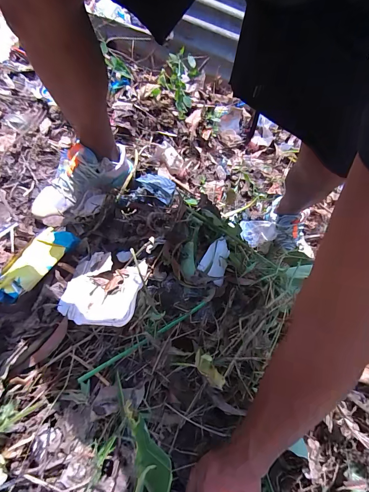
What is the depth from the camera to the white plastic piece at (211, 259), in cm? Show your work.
Opposite edges: (225, 239), (204, 273)
Real size across the view ~ 8.8 cm
Apparent size = sqrt((225 - 204)**2 + (273 - 239)**2) = 40 px
Focal length ~ 290 px
Distance = focal length * real size / apparent size = 290 * 8.8 / 40 = 63.8 cm
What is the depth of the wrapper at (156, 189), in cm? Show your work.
Opposite edges: (136, 178), (170, 202)
Real size across the view ~ 11.3 cm
Apparent size = sqrt((170 - 136)**2 + (202 - 178)**2) = 42 px
Distance = focal length * real size / apparent size = 290 * 11.3 / 42 = 78.0 cm
